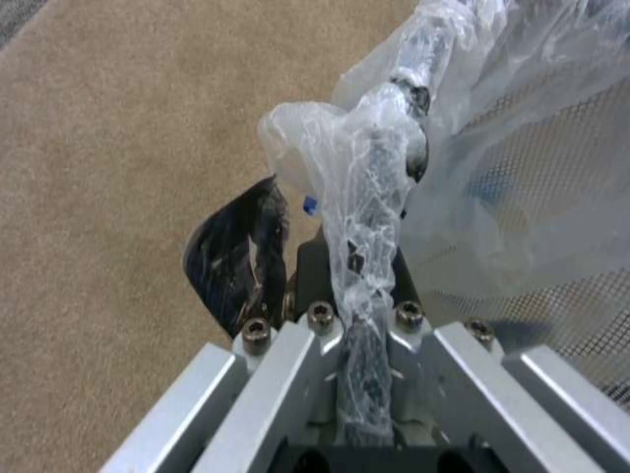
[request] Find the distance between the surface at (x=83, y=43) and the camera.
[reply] about 42.9 centimeters
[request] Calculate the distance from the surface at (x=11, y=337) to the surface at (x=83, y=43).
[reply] about 30.1 centimeters
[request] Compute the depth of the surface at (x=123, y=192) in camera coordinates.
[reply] about 38.2 centimeters
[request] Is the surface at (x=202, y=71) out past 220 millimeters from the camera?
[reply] yep
